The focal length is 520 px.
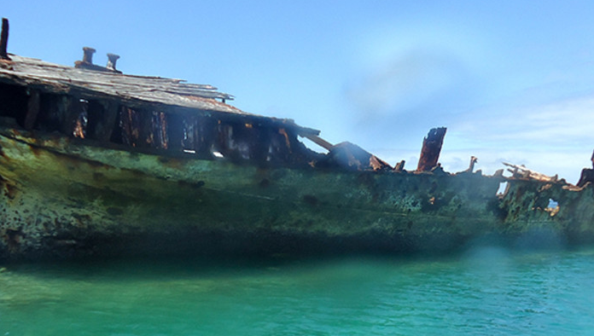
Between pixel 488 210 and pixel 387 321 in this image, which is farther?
pixel 488 210

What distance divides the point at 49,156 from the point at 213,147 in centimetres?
251

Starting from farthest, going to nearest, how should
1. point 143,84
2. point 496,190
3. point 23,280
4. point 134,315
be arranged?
point 496,190, point 143,84, point 23,280, point 134,315

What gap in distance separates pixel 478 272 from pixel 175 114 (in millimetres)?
6445

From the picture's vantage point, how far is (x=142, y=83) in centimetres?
1053

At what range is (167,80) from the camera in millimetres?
11978

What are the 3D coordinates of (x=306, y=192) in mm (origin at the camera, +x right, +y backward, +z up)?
(182, -9755, -471)

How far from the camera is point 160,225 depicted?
9.28 metres

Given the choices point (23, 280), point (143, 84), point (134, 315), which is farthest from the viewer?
point (143, 84)

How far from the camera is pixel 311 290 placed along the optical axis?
25.4ft

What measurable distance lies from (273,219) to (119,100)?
361 cm

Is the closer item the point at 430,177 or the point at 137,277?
the point at 137,277

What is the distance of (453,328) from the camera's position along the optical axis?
5.86 m

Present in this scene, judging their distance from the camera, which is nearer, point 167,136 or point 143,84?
point 167,136

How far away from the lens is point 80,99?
7.69 m

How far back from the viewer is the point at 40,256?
9277mm

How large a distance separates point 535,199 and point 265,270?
8382mm

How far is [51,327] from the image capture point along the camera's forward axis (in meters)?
5.51

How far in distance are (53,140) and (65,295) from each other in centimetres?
231

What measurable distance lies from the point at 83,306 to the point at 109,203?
269 cm

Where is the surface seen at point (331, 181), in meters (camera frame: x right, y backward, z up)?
(0.65, -9.86, -0.27)

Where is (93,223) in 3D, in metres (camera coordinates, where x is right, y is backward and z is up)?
(-3.58, -9.05, -0.98)

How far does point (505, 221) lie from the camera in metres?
13.3
